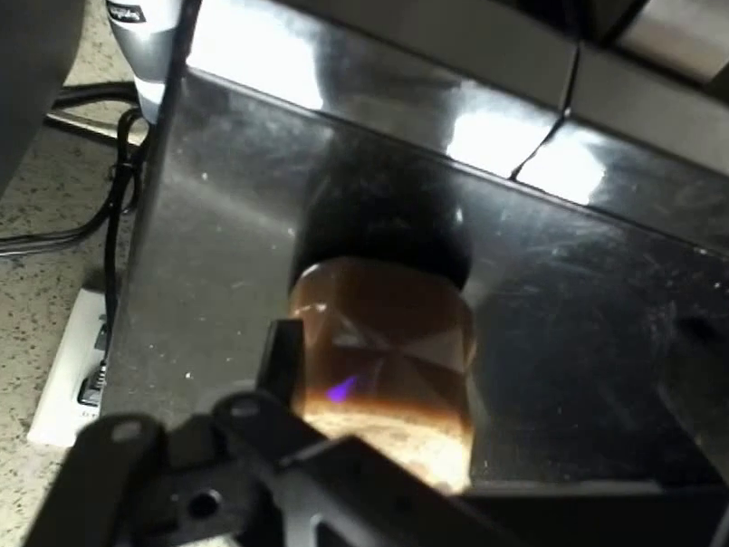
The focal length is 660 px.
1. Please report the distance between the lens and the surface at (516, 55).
15.8 cm.
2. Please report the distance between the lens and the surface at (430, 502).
8.5 cm.
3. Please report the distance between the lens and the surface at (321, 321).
18.2 cm.
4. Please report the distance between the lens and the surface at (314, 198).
18.7 cm.
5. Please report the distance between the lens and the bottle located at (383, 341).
17.8 cm.
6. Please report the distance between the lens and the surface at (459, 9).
15.4 cm.
